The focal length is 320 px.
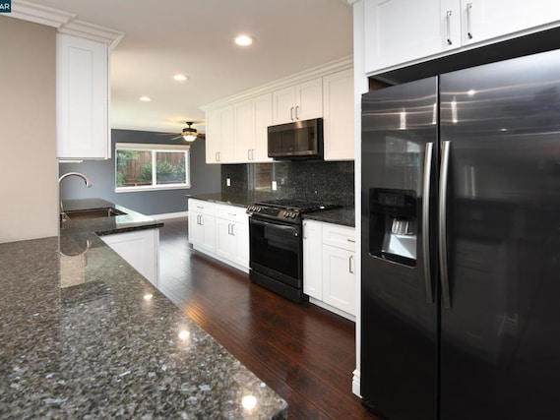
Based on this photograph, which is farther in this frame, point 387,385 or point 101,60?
point 101,60

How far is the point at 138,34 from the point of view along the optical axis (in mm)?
2366

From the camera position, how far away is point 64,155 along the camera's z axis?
2165 millimetres

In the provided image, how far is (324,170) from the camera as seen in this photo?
3.67 m

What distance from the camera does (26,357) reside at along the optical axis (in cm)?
74

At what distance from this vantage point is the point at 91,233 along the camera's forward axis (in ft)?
7.13

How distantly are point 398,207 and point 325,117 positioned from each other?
195cm

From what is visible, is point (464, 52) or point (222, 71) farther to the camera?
point (222, 71)

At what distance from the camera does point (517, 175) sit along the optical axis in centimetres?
115

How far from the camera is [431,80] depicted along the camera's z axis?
4.44 feet

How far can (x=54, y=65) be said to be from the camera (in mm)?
2042

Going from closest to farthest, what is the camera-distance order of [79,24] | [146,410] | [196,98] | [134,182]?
1. [146,410]
2. [79,24]
3. [196,98]
4. [134,182]

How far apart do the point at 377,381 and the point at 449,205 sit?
0.98 meters

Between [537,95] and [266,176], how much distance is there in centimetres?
365

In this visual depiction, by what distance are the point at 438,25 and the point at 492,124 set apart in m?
0.55

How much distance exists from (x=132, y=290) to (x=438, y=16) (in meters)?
1.70

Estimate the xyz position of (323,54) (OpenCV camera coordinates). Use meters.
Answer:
(0.38, -1.36, 2.84)

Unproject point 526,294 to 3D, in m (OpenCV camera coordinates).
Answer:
(0.87, 0.30, 1.15)

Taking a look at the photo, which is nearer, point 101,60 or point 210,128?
point 101,60

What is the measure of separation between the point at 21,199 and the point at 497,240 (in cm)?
254

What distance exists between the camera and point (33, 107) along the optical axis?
6.54ft

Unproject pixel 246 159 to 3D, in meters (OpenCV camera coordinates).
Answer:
(-0.45, -0.68, 4.36)

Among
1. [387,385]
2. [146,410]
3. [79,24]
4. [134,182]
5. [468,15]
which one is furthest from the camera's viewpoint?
[134,182]
